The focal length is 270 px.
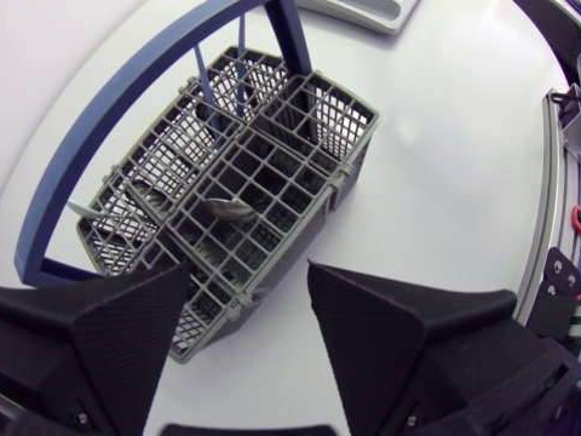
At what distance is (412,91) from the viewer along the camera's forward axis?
311mm

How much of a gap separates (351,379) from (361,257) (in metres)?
0.205

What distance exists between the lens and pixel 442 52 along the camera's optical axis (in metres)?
0.322

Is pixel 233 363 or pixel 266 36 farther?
pixel 266 36

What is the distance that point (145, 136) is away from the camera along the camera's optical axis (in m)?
0.190

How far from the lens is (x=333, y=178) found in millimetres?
166

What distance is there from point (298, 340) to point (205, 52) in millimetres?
426

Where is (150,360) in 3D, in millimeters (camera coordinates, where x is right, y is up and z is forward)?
(-40, -44, 67)

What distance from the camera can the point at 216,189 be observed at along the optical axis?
0.177m

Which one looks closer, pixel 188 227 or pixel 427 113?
pixel 188 227

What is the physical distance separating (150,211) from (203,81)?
0.106 meters

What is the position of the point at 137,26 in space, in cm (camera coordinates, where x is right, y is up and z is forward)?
(-32.1, 42.2, 42.2)

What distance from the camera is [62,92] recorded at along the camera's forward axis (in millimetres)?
405

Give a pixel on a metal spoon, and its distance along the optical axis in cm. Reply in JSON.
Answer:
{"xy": [229, 208], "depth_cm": 15.7}

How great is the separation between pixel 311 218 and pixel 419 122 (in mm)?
228

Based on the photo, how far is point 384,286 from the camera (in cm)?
7.0

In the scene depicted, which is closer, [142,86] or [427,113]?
[142,86]

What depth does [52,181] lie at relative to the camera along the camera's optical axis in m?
0.078
